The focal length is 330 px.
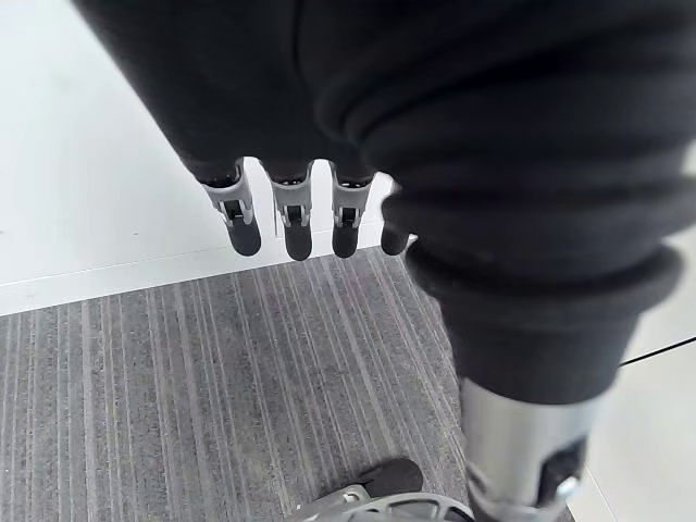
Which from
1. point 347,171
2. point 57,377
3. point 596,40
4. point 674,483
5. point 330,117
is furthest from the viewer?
point 57,377

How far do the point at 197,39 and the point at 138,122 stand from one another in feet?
1.36

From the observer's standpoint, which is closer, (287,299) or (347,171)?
(347,171)

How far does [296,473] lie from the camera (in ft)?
1.65

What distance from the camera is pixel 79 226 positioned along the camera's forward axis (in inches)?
19.54

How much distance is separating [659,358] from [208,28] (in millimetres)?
561

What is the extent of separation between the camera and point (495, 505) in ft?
0.23

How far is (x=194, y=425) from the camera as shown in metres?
0.51

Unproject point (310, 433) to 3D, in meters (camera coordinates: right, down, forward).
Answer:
(-0.075, 0.265, 0.529)

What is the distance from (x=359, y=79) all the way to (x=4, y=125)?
498 mm

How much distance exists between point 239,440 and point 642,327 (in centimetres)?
58.6

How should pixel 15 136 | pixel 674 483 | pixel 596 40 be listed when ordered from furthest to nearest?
pixel 674 483 → pixel 15 136 → pixel 596 40

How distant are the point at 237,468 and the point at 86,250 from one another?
423 millimetres

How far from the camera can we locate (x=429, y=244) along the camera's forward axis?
6.5 centimetres

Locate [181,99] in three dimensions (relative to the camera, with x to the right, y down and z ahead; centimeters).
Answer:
(-3.6, -3.4, 6.7)

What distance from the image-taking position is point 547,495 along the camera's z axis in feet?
0.21

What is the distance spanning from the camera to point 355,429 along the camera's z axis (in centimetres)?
54.3

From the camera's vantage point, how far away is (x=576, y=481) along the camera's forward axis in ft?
0.21

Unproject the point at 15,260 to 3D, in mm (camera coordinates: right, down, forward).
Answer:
(-520, -12, 498)

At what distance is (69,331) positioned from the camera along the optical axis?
0.53 meters

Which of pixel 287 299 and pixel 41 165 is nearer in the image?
pixel 41 165

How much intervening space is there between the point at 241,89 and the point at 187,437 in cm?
57.3
